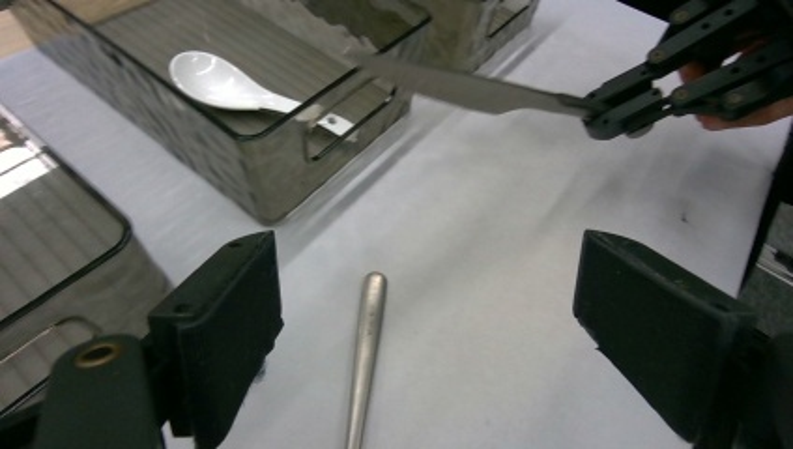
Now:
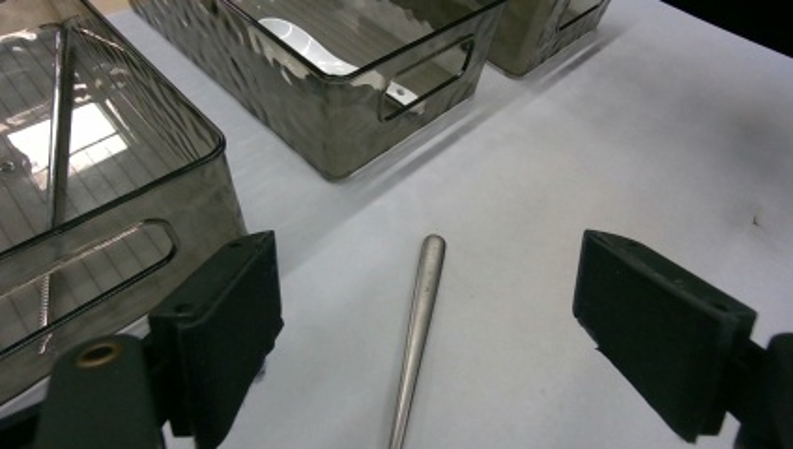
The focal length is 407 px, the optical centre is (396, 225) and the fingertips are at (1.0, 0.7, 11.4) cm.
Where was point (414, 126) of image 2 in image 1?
[349, 155]
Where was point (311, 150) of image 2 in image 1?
[241, 197]
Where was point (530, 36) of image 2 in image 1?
[460, 49]
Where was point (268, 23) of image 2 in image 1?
[185, 61]
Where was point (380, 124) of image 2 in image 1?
[308, 165]
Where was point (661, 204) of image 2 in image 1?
[597, 211]
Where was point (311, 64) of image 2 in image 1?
[222, 124]
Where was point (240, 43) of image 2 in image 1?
[150, 95]
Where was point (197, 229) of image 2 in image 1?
[117, 313]
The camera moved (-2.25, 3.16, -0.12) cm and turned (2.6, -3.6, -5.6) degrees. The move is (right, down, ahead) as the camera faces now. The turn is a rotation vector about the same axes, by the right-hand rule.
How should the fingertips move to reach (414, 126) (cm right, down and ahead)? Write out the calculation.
In image 1: (349, 155)
Lens distortion: small
Corrected for the turn = (349, 155) rotated by (-2.6, 3.6, 5.6) degrees = (381, 171)
Disparity in y = 171 − 126 = 45 px
Pixels from centre = 171 − 225 = -54 px
Depth = (focal length × move down − pixels from centre × move ahead) / disparity = (407 × 3.16 − (-54) × (-0.12)) / 45 = (1286.12 − 6.48) / 45 = 1279.64 / 45 = 28.4 cm
Right of the camera = (x − centre x) × depth / focal length = (414 − 396) × 28.4 / 407 = 1.3 cm
Down from the camera = (y − centre y) × depth / focal length = (126 − 225) × 28.4 / 407 = -6.9 cm
From the fingertips = (right, down, depth) − fingertips = (1.3, -6.9, 28.4) − (1.0, 0.7, 11.4) = (0.3, -7.6, 17.0) cm
Between the fingers? no
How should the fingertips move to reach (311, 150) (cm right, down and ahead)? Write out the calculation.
In image 1: (241, 197)
Lens distortion: small
Corrected for the turn = (241, 197) rotated by (-2.6, 3.6, 5.6) degrees = (272, 202)
Disparity in y = 202 − 150 = 52 px
Pixels from centre = 202 − 225 = -23 px
Depth = (focal length × move down − pixels from centre × move ahead) / disparity = (407 × 3.16 − (-23) × (-0.12)) / 52 = (1286.12 − 2.76) / 52 = 1283.36 / 52 = 24.7 cm
Right of the camera = (x − centre x) × depth / focal length = (311 − 396) × 24.7 / 407 = -5.2 cm
Down from the camera = (y − centre y) × depth / focal length = (150 − 225) × 24.7 / 407 = -4.6 cm
From the fingertips = (right, down, depth) − fingertips = (-5.2, -4.6, 24.7) − (1.0, 0.7, 11.4) = (-6.2, -5.3, 13.3) cm
Between the fingers? no
